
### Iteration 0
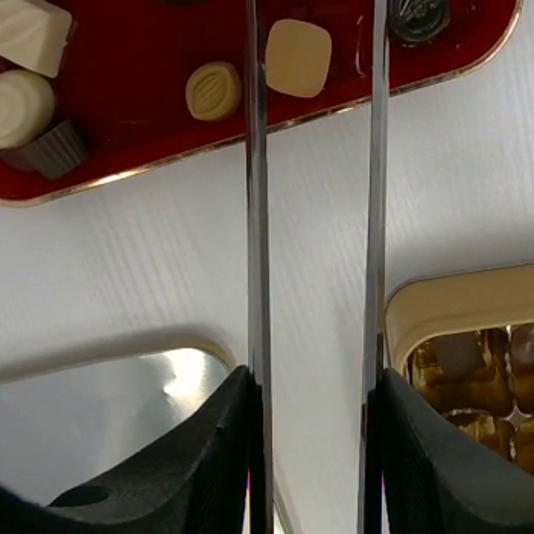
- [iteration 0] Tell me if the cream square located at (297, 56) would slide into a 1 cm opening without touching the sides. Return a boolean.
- false

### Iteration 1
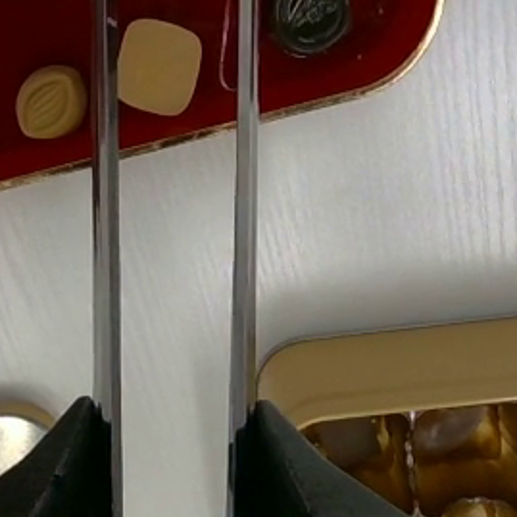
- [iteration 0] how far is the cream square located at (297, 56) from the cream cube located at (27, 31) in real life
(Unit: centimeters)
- 10.3 cm
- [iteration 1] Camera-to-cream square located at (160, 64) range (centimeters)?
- 23.4 cm
